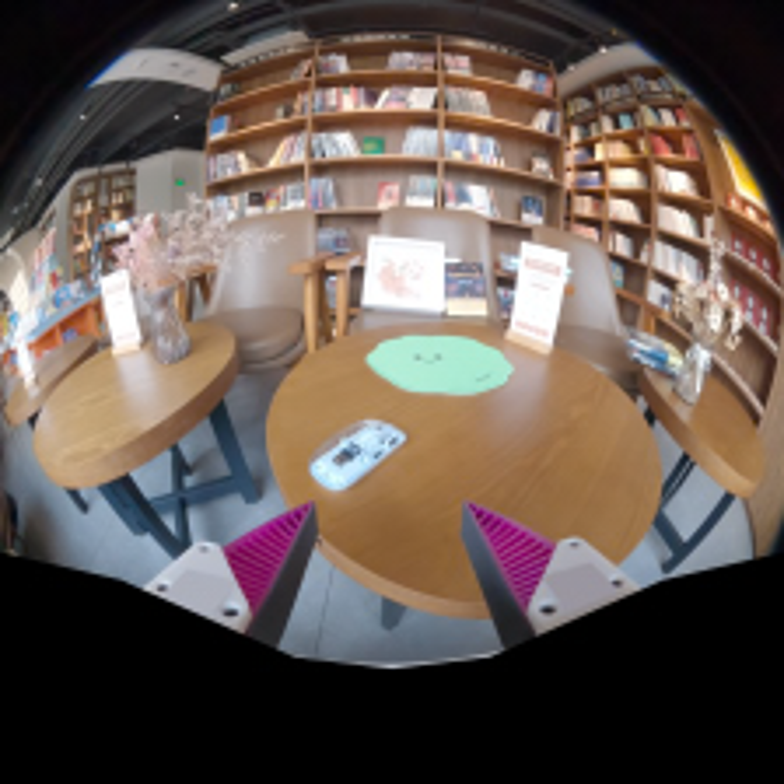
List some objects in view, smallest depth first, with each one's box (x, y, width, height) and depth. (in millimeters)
glass vase: [147, 287, 42, 77], 482 mm
green mouse pad: [368, 336, 146, 60], 515 mm
white sign stand: [504, 242, 63, 112], 529 mm
book: [444, 259, 42, 56], 1068 mm
white framed picture: [360, 234, 84, 81], 1074 mm
brown leather chair: [532, 228, 105, 168], 1079 mm
brown leather chair: [326, 206, 174, 130], 1094 mm
brown leather chair: [203, 210, 126, 164], 1144 mm
book: [360, 136, 25, 18], 1635 mm
book: [406, 175, 32, 31], 1689 mm
book: [522, 196, 24, 28], 1760 mm
book: [378, 182, 21, 28], 1870 mm

